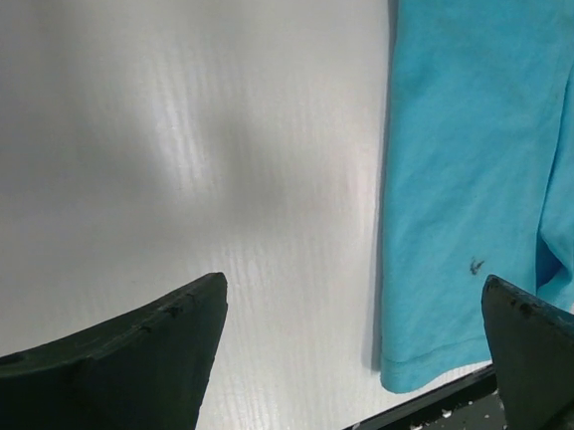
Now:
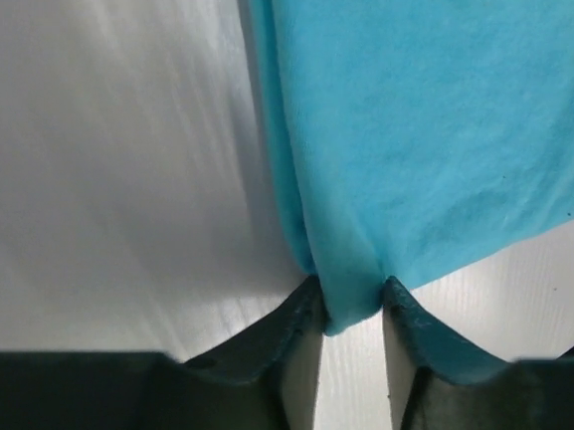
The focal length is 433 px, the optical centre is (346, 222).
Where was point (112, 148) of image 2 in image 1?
out of view
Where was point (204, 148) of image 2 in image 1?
out of view
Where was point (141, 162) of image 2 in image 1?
out of view
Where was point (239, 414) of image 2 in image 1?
on the gripper
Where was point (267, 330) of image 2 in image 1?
on the gripper
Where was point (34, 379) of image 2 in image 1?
on the gripper
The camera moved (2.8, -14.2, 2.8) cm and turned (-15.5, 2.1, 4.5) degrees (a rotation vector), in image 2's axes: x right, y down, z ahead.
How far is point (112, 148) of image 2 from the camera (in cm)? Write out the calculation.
In image 1: out of view, so can't triangulate
Estimated depth ≈ 9.5 cm
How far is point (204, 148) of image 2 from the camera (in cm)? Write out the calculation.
In image 1: out of view, so can't triangulate
Estimated depth ≈ 10.6 cm
